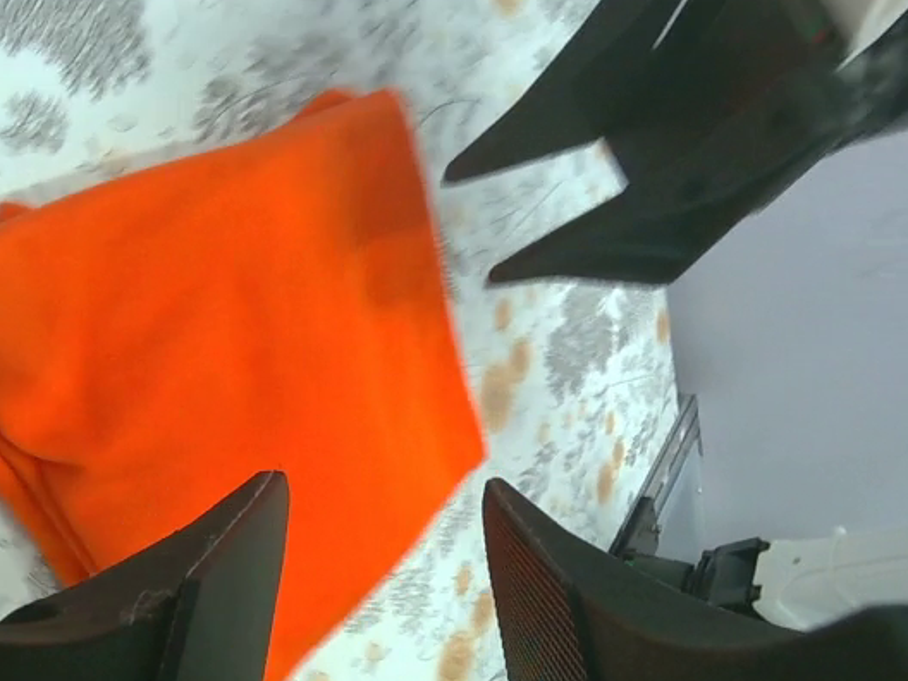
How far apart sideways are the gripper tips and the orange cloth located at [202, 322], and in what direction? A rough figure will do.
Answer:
left: 0.06 metres
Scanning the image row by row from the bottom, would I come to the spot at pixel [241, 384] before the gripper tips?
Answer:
no
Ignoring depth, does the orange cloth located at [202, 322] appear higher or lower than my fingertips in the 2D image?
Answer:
higher
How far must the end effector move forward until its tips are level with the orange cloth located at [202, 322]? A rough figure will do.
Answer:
roughly 0.09 metres
